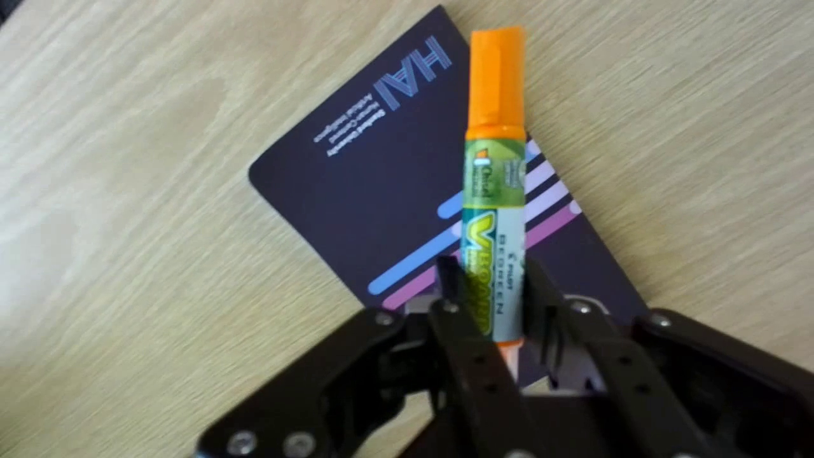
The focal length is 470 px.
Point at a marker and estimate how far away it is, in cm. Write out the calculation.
Pixel: (493, 229)
Edge pixels: (463, 201), (524, 203)
Span in the image = sqrt((524 - 463)**2 + (203 - 201)**2) = 61 px
Physical span ~ 2.0 cm
Distance from the camera = focal length * physical span / span in the image = 470 * 2.0 / 61 = 15.4 cm
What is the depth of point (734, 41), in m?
0.23
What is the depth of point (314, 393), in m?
0.09
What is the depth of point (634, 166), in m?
0.26
